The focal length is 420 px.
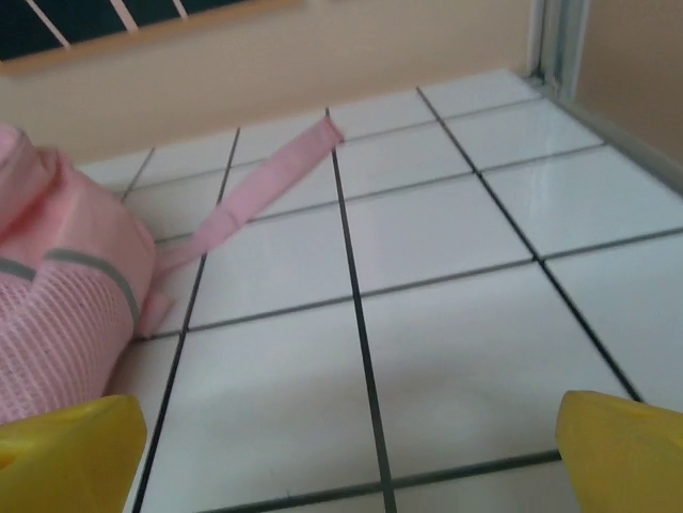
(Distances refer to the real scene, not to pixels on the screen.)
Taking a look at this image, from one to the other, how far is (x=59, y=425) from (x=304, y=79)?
0.458 meters

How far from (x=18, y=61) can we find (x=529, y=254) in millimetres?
529

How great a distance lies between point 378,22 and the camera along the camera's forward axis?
1.460 feet

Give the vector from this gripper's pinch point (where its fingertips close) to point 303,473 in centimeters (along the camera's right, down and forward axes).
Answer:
(-1.7, 4.9, 7.1)

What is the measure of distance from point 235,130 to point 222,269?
24.5cm

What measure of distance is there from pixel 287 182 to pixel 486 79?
0.250 meters

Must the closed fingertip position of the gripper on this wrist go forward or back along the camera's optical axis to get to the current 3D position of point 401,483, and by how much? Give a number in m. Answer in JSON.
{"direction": "forward", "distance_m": 0.061}

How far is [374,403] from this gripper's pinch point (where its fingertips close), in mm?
93

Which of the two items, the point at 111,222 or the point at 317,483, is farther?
the point at 111,222

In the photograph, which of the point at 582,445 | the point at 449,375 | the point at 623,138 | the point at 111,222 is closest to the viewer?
the point at 582,445

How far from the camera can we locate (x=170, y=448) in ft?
0.605

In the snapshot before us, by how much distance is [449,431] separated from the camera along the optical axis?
0.165 metres

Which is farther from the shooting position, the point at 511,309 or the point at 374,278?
the point at 374,278

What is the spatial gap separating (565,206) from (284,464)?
21.5 cm

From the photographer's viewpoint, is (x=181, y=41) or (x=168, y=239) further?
(x=181, y=41)

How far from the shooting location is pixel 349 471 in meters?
0.161

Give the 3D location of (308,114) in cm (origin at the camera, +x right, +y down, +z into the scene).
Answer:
(-3.5, -15.9, 45.9)

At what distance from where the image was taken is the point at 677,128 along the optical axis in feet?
0.991

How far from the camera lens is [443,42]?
0.461m

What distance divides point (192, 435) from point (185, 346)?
56 mm

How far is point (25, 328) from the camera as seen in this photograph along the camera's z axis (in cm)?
16.6

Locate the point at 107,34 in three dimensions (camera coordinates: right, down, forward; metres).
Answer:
(-0.241, -0.233, 0.431)

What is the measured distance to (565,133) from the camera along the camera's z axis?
322 mm

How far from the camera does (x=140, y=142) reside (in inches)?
19.43

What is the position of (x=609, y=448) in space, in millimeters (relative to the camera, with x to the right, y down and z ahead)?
(48, 34, 75)

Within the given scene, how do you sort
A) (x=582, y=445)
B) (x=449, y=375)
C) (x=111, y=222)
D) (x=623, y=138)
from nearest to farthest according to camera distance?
(x=582, y=445)
(x=449, y=375)
(x=111, y=222)
(x=623, y=138)

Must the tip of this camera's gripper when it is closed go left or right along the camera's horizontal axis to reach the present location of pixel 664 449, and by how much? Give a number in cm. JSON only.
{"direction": "right", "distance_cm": 4.8}
